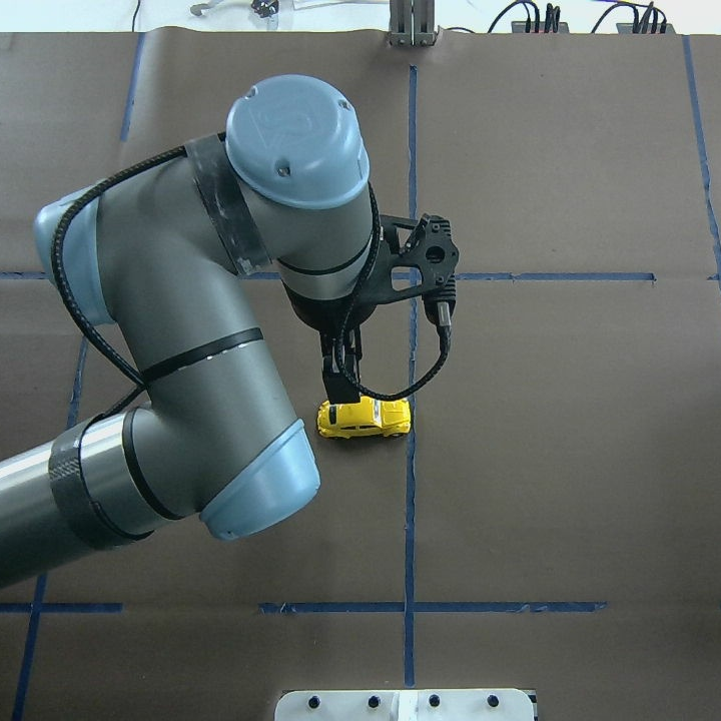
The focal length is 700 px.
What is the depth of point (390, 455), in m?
0.818
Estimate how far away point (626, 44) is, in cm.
103.4
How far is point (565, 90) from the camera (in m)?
1.007
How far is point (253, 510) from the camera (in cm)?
40.1
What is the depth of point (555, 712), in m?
0.722
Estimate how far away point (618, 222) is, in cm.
93.1
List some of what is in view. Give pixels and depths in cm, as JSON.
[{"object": "aluminium frame post", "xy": [411, 23], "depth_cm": 99.2}]
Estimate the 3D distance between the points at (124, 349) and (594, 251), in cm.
60.4
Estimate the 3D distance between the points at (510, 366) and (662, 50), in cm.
55.3
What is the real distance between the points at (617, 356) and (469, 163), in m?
0.338
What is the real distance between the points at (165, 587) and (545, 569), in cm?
41.4
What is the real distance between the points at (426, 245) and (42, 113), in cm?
74.3
